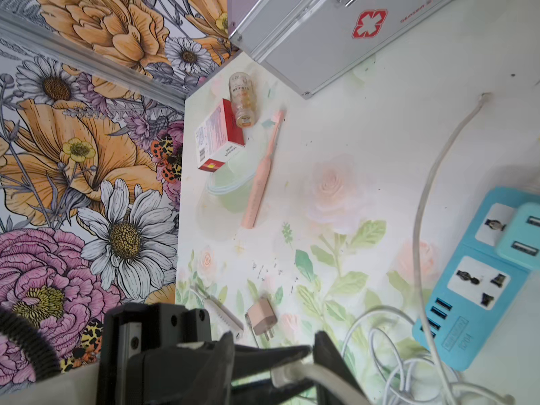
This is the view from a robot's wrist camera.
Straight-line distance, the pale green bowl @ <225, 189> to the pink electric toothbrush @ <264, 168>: 15.4 cm.
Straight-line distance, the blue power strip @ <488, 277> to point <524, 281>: 2.2 cm.
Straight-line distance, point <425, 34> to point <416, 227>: 22.0 cm.
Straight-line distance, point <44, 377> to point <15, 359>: 67.1 cm.
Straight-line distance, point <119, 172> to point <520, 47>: 82.4 cm.
